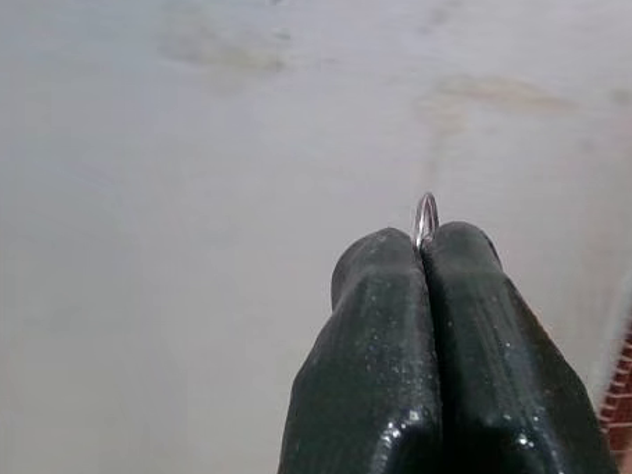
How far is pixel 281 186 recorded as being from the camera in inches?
22.32

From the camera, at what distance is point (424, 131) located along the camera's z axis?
1.829 feet

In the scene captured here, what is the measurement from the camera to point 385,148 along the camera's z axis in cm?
56.1

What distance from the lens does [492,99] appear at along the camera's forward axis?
0.551 m

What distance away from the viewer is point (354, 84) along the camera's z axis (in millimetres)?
531

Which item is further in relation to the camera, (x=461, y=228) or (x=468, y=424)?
(x=461, y=228)

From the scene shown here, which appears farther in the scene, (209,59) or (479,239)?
(209,59)

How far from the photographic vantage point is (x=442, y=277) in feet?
0.250

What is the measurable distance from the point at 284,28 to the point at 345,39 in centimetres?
5.7

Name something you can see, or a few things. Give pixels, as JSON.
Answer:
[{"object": "thin metal key ring", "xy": [424, 218]}]

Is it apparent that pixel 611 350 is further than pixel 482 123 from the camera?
Yes

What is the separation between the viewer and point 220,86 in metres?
0.519

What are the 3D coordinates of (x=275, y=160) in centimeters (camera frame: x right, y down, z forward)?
(-3.9, -7.5, 55.5)

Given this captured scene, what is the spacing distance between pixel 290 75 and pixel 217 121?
0.081 meters

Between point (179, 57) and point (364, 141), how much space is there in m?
0.188

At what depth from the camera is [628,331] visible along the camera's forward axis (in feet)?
2.257

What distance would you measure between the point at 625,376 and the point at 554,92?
0.398m

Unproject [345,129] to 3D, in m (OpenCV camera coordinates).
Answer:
(0.029, -0.105, 0.549)
